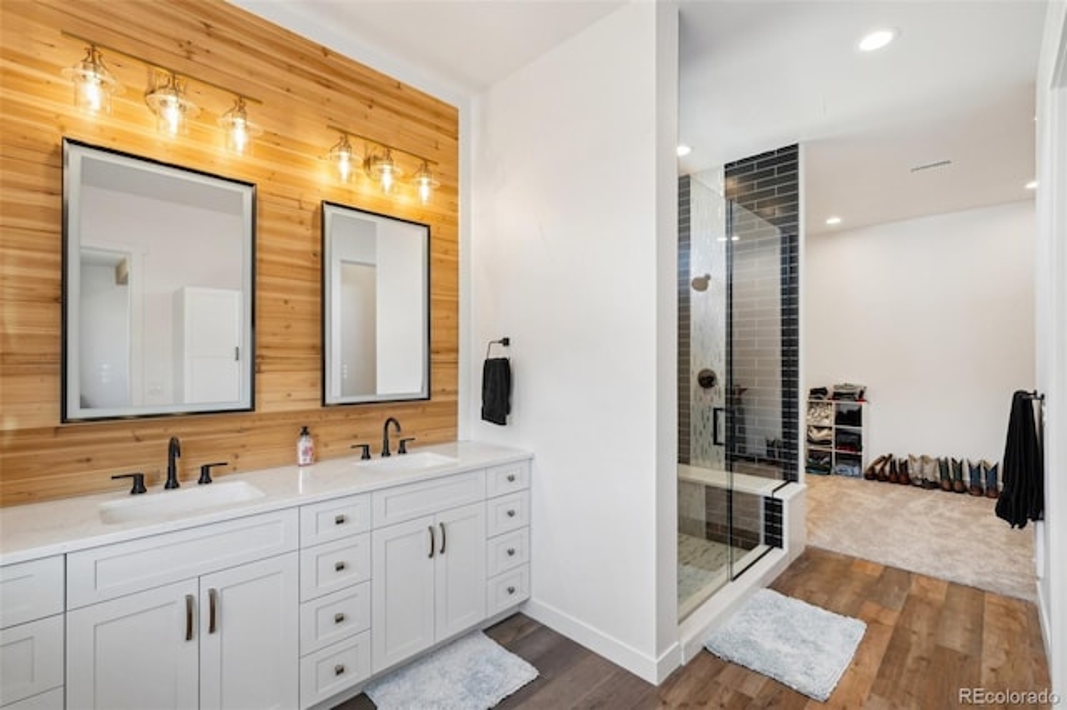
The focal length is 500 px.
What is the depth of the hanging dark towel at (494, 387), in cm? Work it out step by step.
Edges: (497, 356), (495, 425)
Physical span ≈ 37.9 cm
Span in pixels = √((497 − 495)² + (425 − 356)²) = 69 px
Depth = focal length × physical span / span in pixels = 500 × 37.9 / 69 = 274.6 cm
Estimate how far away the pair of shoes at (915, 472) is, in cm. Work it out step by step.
Edges: (913, 454), (917, 486)
Physical span ≈ 34.7 cm
Span in pixels = √((917 − 913)² + (486 − 454)²) = 32 px
Depth = focal length × physical span / span in pixels = 500 × 34.7 / 32 = 542.2 cm
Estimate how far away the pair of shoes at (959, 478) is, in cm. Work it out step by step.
Edges: (957, 459), (960, 493)
Physical span ≈ 35.5 cm
Span in pixels = √((960 − 957)² + (493 − 459)²) = 34 px
Depth = focal length × physical span / span in pixels = 500 × 35.5 / 34 = 522.1 cm
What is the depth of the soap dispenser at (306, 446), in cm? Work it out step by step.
Edges: (304, 425), (306, 466)
Physical span ≈ 18.8 cm
Span in pixels = √((306 − 304)² + (466 − 425)²) = 41 px
Depth = focal length × physical span / span in pixels = 500 × 18.8 / 41 = 229.3 cm
